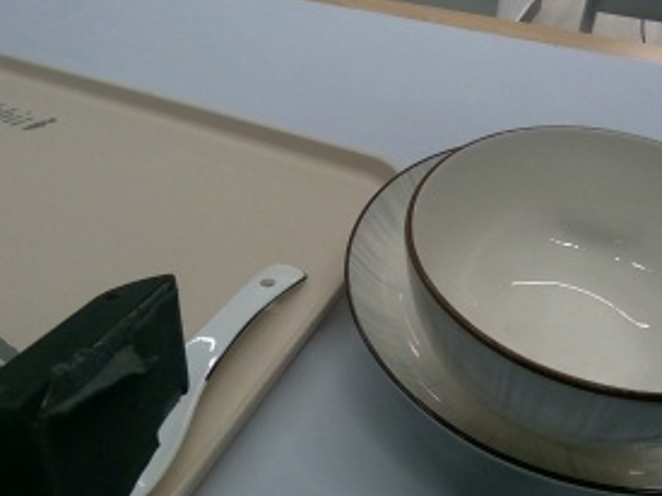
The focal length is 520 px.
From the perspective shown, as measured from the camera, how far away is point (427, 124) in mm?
337

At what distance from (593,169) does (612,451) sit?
0.311 ft

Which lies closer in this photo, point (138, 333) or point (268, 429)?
point (138, 333)

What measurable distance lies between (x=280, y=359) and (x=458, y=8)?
1.657 meters

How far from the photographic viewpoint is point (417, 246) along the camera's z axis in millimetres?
155

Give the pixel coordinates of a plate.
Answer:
[410, 335]

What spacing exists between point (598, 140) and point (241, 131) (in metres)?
0.212

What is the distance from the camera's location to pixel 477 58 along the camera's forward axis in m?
0.405

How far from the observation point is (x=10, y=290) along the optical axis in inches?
9.72

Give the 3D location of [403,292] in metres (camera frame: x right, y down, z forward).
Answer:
(0.030, 0.018, 0.213)

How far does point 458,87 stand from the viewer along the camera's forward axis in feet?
1.214

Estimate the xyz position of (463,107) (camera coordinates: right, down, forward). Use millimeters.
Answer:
(91, -96, 350)

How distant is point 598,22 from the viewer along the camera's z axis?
5.349 ft

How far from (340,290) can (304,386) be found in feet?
0.150

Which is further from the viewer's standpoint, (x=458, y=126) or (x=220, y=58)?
(x=220, y=58)

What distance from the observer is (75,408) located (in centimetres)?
6.4

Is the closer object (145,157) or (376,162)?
(376,162)

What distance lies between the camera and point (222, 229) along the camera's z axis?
10.52 inches
